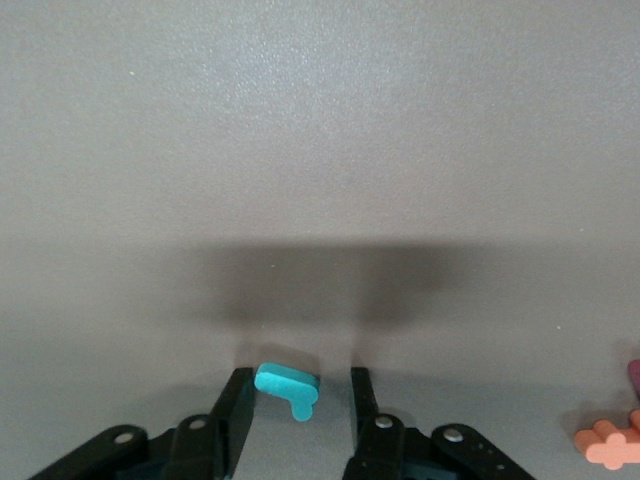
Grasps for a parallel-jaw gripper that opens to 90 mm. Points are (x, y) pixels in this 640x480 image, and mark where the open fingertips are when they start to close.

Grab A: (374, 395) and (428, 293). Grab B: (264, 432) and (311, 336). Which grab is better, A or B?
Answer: B

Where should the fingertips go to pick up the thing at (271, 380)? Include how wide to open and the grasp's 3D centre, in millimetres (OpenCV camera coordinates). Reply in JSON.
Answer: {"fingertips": [[271, 426], [302, 345]], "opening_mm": 38, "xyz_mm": [-15, 57, 154]}

